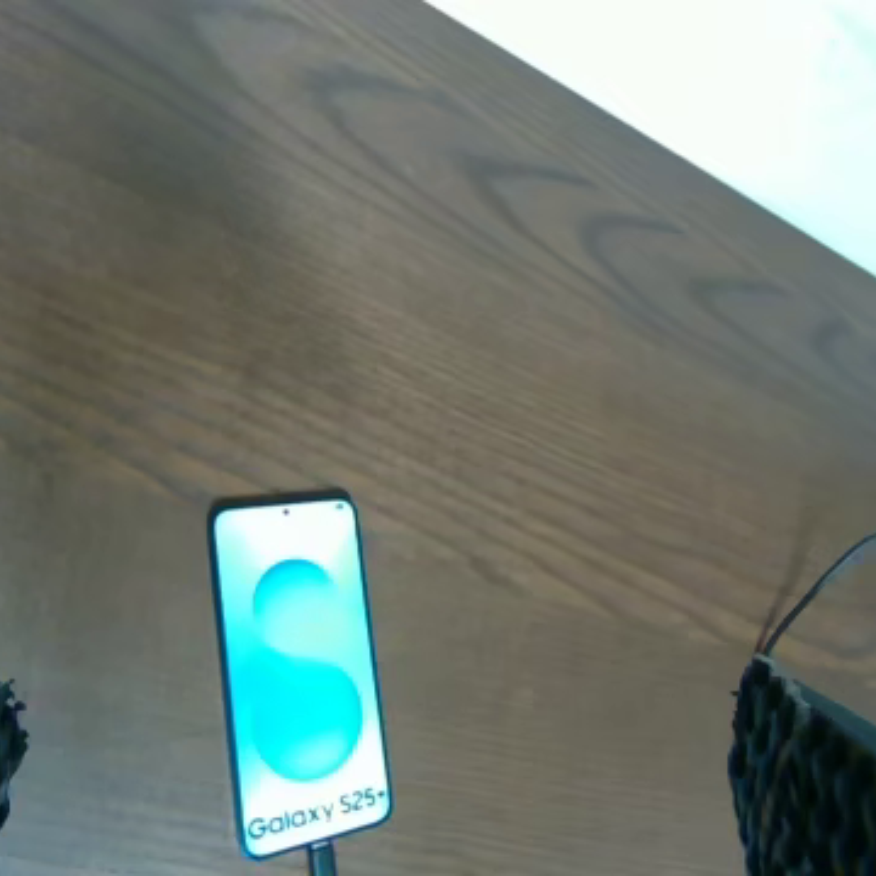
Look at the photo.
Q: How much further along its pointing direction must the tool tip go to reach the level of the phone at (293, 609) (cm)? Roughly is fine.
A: 23
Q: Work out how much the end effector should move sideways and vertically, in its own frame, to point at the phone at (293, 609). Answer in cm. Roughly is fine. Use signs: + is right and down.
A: -4, 16
